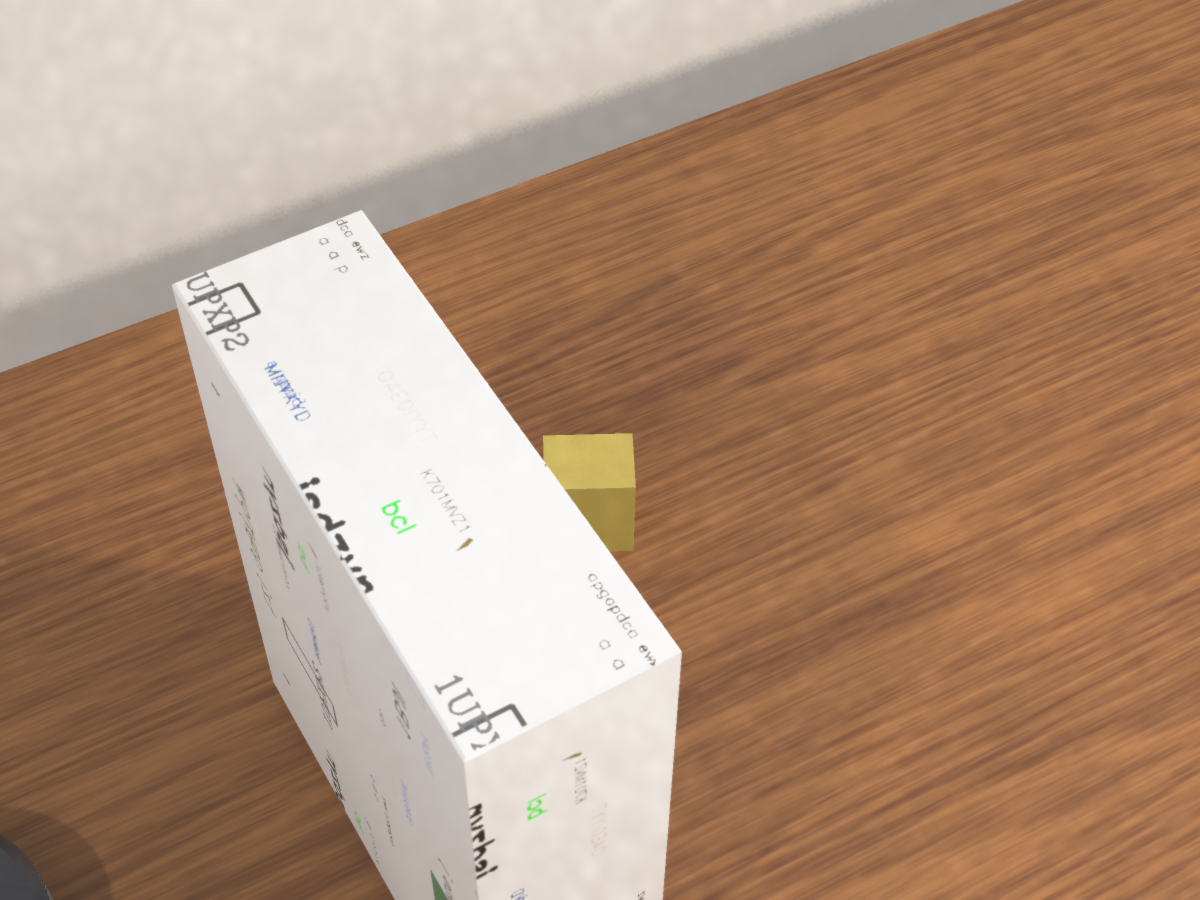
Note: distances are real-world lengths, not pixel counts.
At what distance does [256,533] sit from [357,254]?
93 millimetres

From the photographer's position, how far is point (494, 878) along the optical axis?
17.48 inches

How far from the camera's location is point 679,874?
0.595 metres

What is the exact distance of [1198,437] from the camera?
0.710 metres

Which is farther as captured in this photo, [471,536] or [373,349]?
[373,349]

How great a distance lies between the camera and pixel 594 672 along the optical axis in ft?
1.336

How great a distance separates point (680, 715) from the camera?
0.632 meters

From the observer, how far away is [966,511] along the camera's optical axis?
68.7 cm

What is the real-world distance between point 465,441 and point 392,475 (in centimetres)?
2.0

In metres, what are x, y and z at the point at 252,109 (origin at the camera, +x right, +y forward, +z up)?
(-0.174, 0.916, 0.170)

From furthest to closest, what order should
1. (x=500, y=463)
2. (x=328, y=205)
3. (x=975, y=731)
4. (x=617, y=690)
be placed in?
(x=328, y=205), (x=975, y=731), (x=500, y=463), (x=617, y=690)

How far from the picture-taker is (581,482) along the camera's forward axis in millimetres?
645

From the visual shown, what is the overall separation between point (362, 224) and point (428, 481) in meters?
0.090

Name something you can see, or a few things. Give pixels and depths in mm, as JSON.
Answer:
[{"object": "block", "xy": [598, 482], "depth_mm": 645}]

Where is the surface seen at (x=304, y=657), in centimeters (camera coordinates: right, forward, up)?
(-8.8, 54.5, -6.2)

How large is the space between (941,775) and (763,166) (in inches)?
11.89

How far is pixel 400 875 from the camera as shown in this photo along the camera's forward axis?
553 mm

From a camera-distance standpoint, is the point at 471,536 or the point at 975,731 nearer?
the point at 471,536
